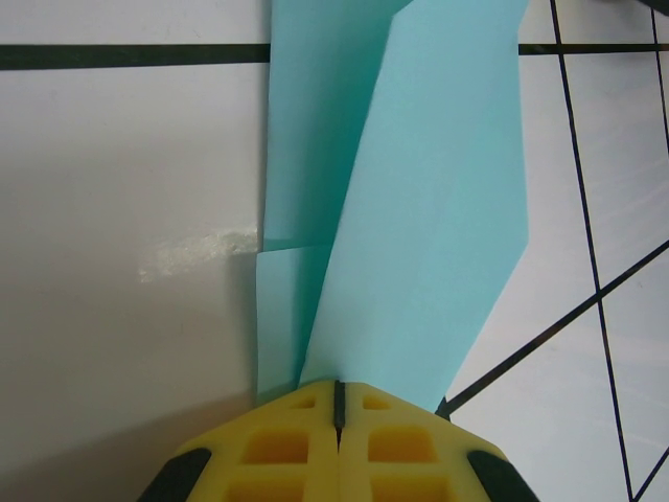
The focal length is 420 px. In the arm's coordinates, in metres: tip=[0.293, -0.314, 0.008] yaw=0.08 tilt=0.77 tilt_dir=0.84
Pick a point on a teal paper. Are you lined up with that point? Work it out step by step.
Teal paper: pixel (431, 243)
Spot straight below the gripper: (329, 399)
Gap right in the image ≈ 0.026 m
Gap up in the image ≈ 0.037 m
Image right, in the arm's axes = (cos(yaw), sin(yaw)) = (cos(0.08), sin(0.08)) = (0.997, 0.080)
Image up, in the arm's axes = (-sin(yaw), cos(yaw)) = (-0.080, 0.997)
Move = gap right × image right + gap up × image up = 0.026 × (0.997, 0.080) + 0.037 × (-0.080, 0.997) = (0.023, 0.039) m
Goal = tip + move = (0.293, -0.314) + (0.023, 0.039) = (0.316, -0.275) m
Distance to move = √(0.023² + 0.039²) = 0.045 m
Lined up (within 0.02 m)? 0.045 ≥ 0.02, so no
